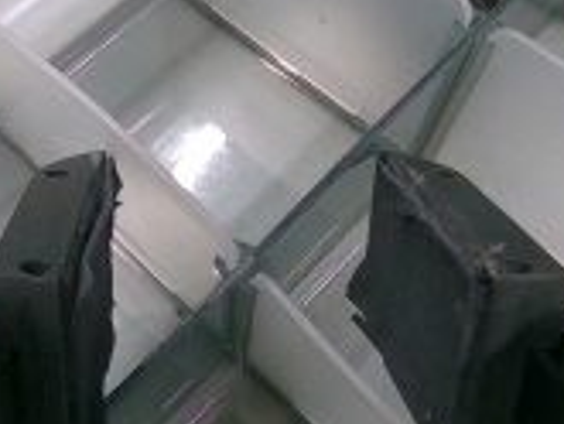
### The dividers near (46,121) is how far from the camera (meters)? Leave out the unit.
0.107

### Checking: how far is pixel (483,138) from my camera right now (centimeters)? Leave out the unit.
12.2

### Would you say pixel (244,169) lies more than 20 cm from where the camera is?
No

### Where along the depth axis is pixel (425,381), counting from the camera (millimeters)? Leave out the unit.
77

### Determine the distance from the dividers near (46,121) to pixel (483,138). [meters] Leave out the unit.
0.068

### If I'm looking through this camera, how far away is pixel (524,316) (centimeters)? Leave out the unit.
6.6

